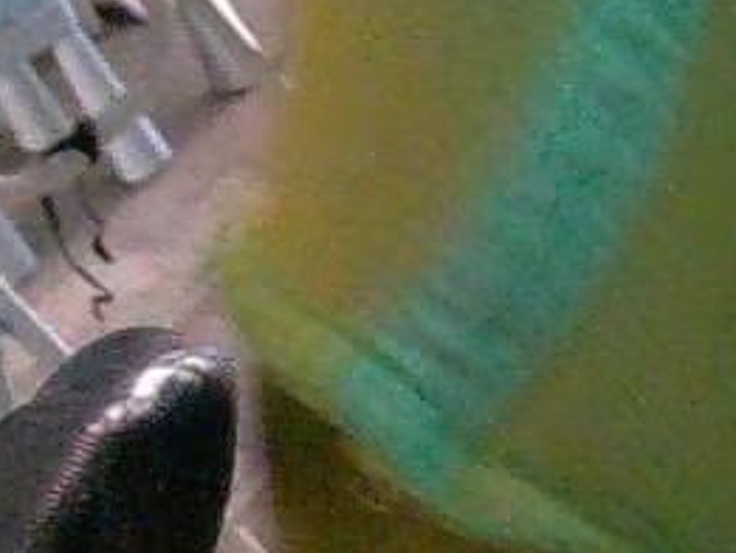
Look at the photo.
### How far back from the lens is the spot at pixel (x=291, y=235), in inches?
about 3.2 inches

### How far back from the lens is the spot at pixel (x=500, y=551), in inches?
about 3.0 inches

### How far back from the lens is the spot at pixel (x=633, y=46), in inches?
about 2.9 inches

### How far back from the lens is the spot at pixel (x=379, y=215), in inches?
about 3.0 inches

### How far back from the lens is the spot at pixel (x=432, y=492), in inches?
about 3.0 inches

